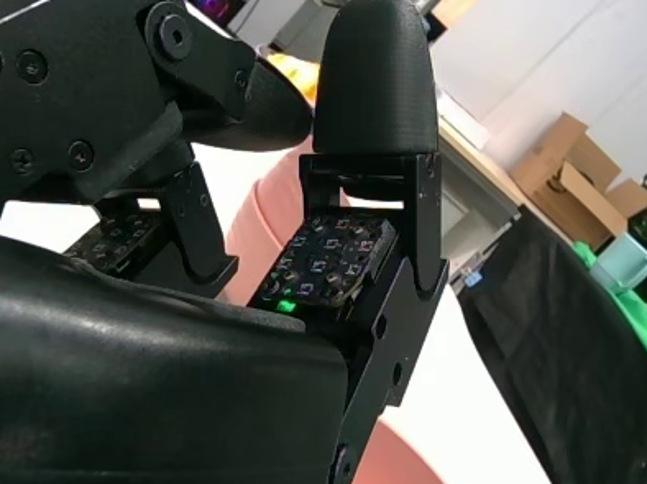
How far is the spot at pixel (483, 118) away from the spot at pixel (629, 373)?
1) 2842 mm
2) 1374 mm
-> 2
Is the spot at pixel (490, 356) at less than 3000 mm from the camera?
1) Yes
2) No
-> 1
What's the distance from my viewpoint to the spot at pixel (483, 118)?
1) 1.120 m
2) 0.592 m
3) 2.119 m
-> 3
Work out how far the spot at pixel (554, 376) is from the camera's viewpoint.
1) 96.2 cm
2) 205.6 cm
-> 1
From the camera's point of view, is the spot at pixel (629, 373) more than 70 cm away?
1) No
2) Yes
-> 2
